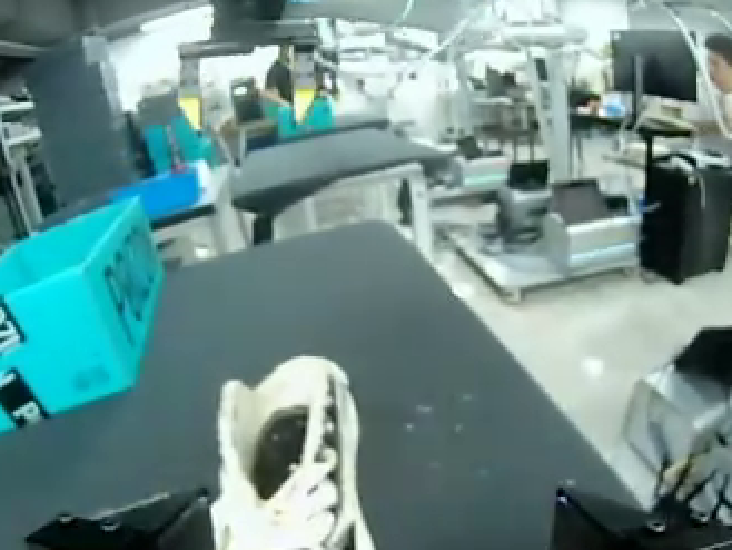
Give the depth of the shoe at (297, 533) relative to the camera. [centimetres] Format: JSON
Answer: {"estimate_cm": 21.0}
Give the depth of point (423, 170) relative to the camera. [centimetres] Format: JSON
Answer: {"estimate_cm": 149.8}
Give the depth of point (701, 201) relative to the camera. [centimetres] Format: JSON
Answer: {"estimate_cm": 172.8}
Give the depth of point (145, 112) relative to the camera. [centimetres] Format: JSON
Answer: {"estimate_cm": 182.7}
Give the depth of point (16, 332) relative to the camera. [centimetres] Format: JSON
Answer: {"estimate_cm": 41.8}
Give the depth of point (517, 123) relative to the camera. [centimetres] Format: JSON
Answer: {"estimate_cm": 383.8}
